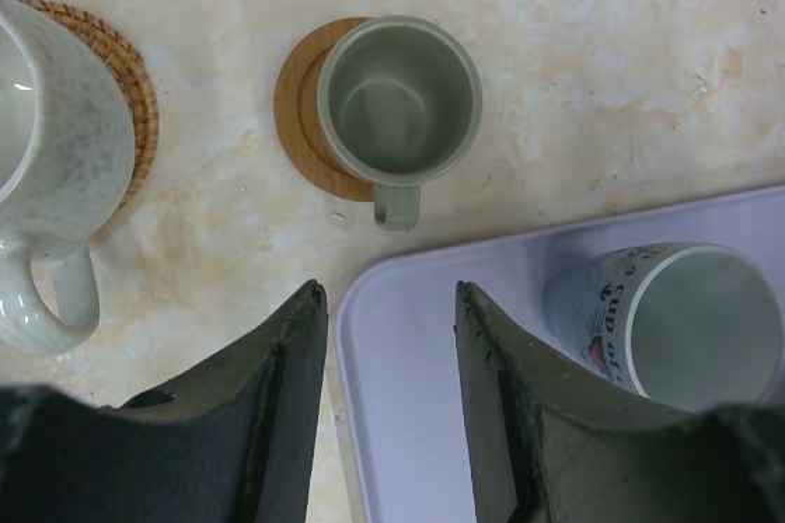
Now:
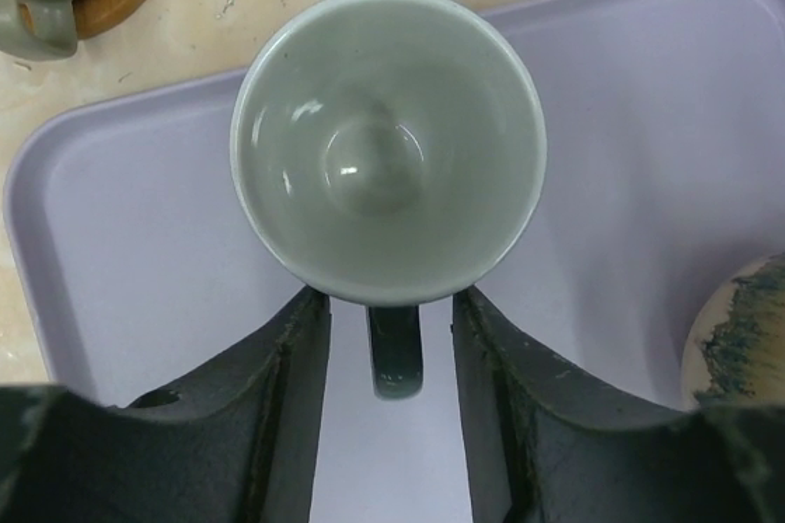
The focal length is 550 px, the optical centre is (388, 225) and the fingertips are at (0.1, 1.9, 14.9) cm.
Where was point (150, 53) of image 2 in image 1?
[429, 214]
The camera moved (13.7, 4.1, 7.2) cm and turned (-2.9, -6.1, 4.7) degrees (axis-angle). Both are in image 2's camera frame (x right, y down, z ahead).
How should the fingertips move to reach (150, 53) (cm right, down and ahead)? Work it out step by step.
Same point in image 1: (429, 214)
Lens distortion: small
Without the rotation = (429, 214) rotated by (2.9, 6.1, -4.7) degrees = (486, 180)
Disparity in x = 486 - 150 = 336 px
Pixels from centre = 486 - 388 = 98 px
Depth = (focal length · move right - pixels from centre · move ahead) / disparity = (550 · 13.7 - 98 · 7.2) / 336 = (7535 - 705.6) / 336 = 6829.4 / 336 = 20.3 cm
Right of the camera = (x - centre x) · depth / focal length = (150 - 388) · 20.3 / 550 = -8.8 cm
Down from the camera = (y - centre y) · depth / focal length = (53 - 225) · 20.3 / 550 = -6.3 cm
From the fingertips = (right, down, depth) - fingertips = (-8.8, -6.3, 20.3) - (0.1, 1.9, 14.9) = (-8.9, -8.2, 5.4) cm
If I closed now, would that point be between the fingertips? no
